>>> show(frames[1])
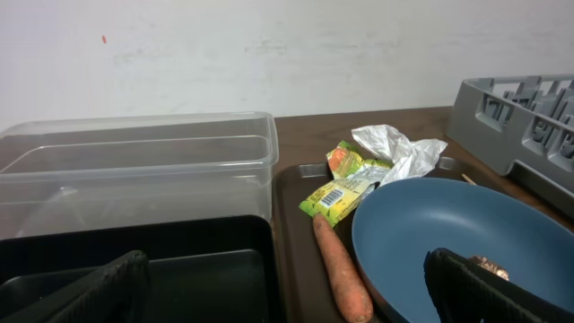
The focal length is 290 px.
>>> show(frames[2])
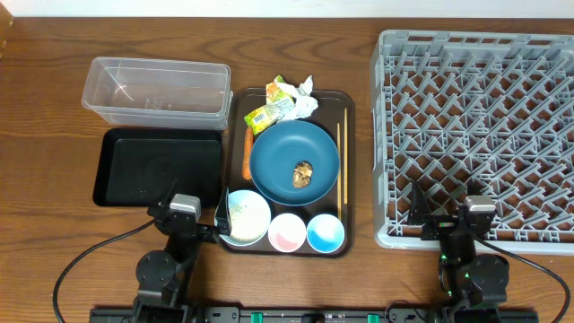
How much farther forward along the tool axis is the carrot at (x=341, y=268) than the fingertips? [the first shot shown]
About 119 millimetres, forward only.
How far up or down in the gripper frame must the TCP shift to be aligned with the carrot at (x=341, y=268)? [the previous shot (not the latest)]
A correction of 126 millimetres down.
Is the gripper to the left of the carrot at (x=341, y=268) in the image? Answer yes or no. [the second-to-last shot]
Yes.
